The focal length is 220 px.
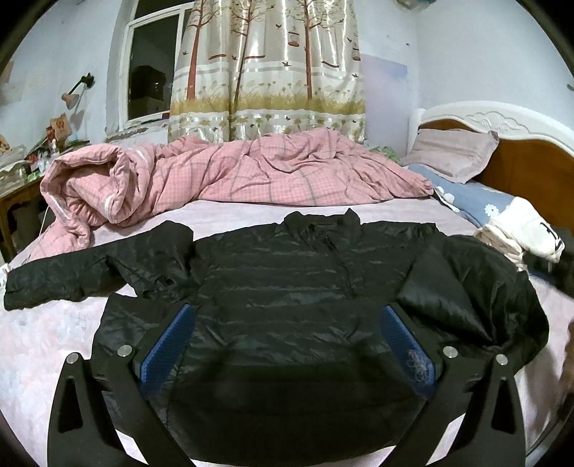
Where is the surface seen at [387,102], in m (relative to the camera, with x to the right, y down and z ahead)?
(0.719, -0.961, 1.208)

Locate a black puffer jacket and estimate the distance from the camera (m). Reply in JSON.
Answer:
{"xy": [280, 287], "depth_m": 0.280}

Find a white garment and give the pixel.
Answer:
(520, 234)

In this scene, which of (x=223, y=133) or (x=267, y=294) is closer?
(x=267, y=294)

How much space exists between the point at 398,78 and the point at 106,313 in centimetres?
185.2

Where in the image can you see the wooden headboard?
(531, 165)

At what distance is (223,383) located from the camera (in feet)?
0.452

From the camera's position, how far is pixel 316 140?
81.2 cm

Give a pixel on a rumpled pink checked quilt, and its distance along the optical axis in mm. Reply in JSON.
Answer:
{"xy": [222, 176], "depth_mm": 672}

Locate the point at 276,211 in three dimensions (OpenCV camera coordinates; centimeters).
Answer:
(-2.5, -7.6, 58.0)

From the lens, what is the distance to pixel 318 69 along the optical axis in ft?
3.339

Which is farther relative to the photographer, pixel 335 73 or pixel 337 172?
pixel 335 73

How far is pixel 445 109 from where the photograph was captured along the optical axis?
36.43 inches

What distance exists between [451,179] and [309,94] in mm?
921

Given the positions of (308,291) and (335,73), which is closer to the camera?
(308,291)

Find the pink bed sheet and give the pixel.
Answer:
(43, 341)

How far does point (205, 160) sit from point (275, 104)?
2.223 ft

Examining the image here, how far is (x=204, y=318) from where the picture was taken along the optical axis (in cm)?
19.1

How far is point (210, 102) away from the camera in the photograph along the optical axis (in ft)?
3.234

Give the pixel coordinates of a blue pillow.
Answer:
(474,194)

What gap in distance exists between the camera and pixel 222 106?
101.7 cm

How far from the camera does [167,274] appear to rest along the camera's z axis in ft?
0.870

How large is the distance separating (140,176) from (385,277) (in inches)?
24.62
